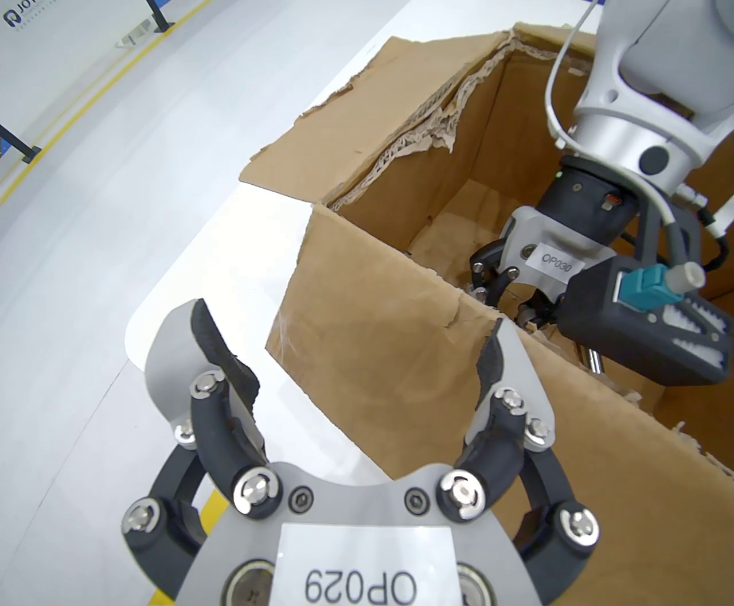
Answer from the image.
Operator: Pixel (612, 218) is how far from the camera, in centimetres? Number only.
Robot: 16.2
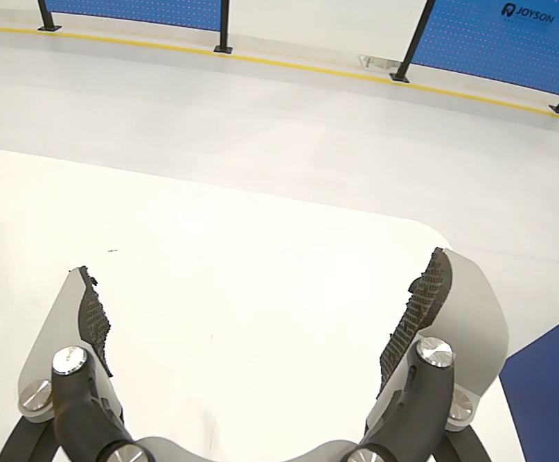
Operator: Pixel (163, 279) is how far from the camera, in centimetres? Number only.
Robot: 35.8
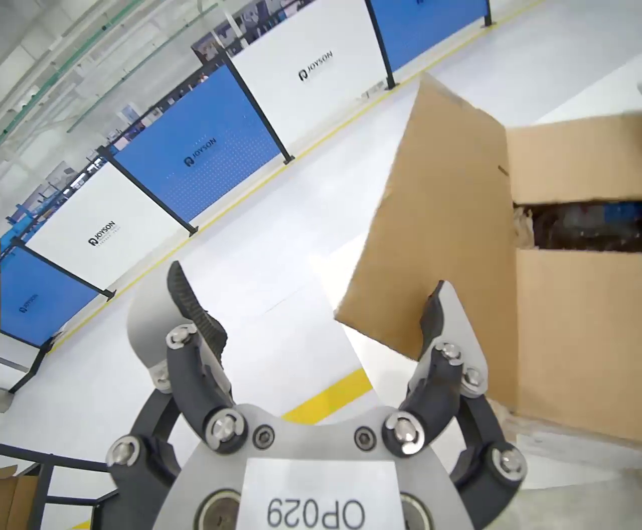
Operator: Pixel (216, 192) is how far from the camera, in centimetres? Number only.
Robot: 265.5
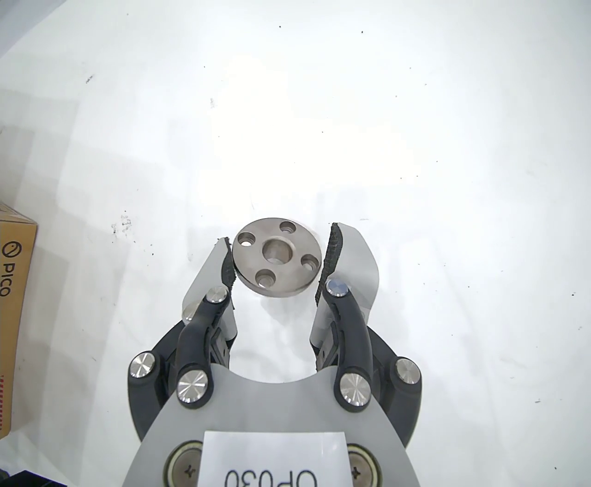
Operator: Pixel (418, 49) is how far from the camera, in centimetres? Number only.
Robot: 14.2
